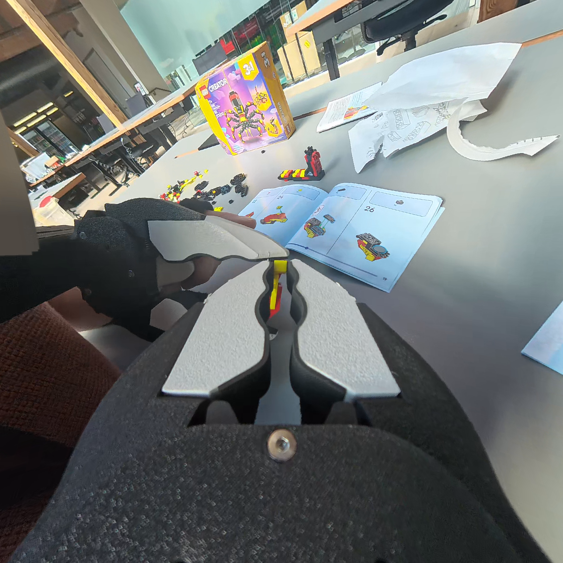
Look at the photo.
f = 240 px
The distance between the lens and the spot at 318,275 is 11.2 centimetres.
Between the spot at 65,376 and the spot at 193,154, the one more in the foreground is the spot at 65,376.
distance from the spot at 149,5 to the spot at 17,54 is roughly 296.6 centimetres
The distance between the lens and the spot at 21,276 is 12.8 centimetres.
Measured from the camera, the spot at 149,5 is 361.2 centimetres away.
